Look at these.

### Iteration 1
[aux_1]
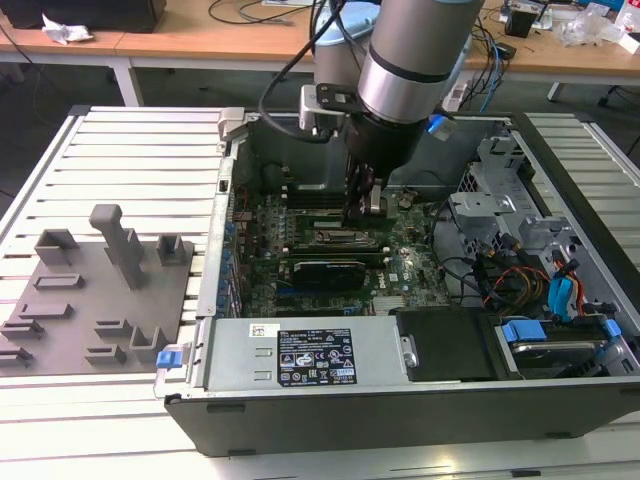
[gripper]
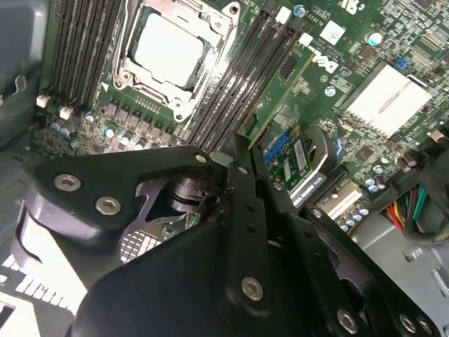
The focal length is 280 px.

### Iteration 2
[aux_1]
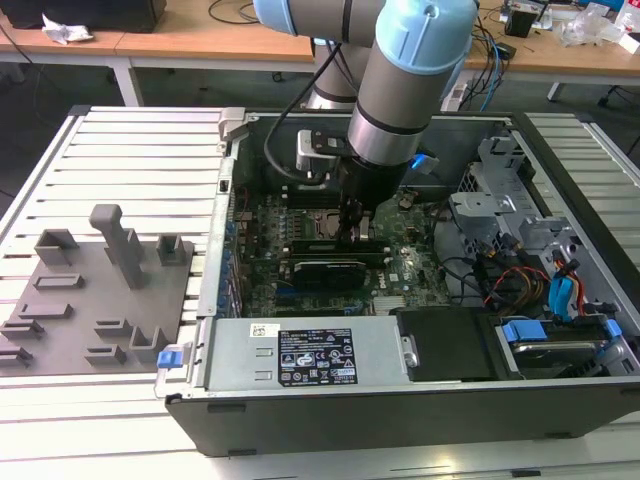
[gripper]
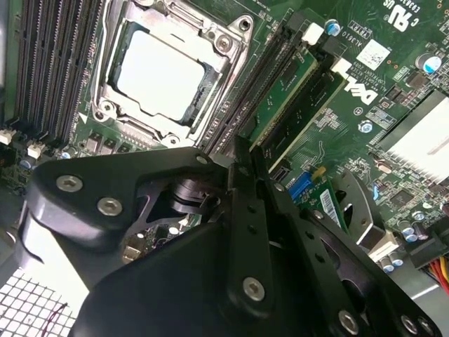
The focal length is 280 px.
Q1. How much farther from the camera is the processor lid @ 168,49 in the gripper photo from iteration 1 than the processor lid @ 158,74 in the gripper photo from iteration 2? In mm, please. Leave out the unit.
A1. 45

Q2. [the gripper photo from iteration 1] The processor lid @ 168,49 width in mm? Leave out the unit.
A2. 45

